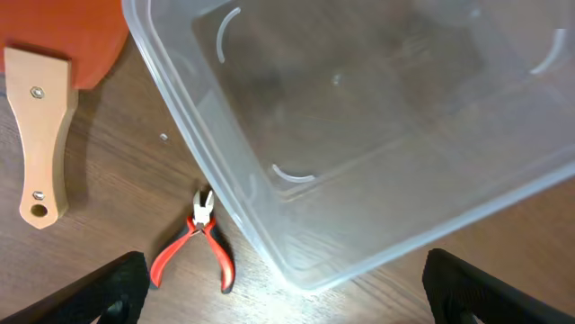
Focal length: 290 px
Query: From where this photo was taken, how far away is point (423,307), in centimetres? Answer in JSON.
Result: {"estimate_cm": 35.0}
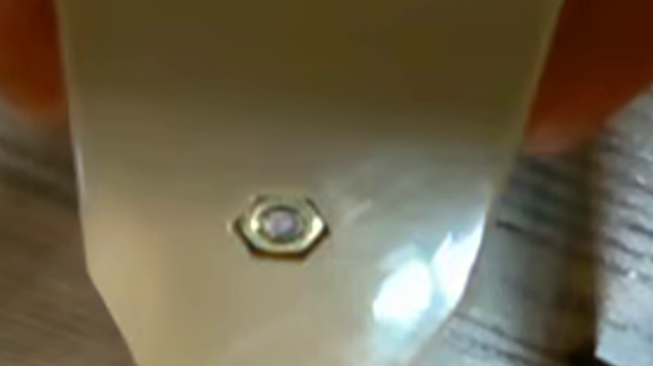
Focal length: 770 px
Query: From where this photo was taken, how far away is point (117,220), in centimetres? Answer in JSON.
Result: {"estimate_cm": 6.2}
